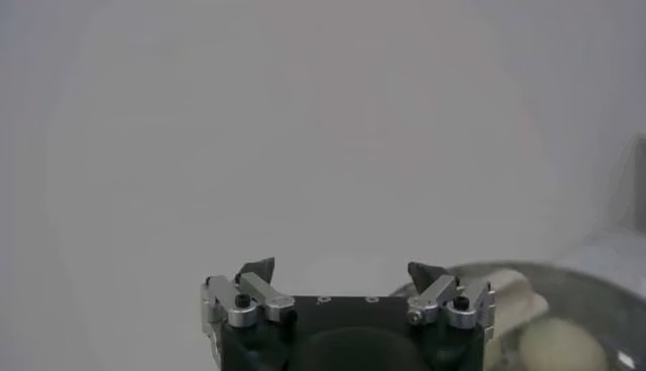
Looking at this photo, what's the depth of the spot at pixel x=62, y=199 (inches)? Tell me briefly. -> Roughly 19 inches.
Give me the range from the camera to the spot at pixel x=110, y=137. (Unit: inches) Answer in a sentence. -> Its depth is about 19 inches.
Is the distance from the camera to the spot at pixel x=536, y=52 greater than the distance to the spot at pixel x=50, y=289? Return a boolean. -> true
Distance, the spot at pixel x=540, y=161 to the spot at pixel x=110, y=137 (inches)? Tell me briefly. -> Straight line: 31 inches.
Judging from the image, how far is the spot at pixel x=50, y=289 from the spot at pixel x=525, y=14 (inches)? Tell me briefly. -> Looks like 36 inches.
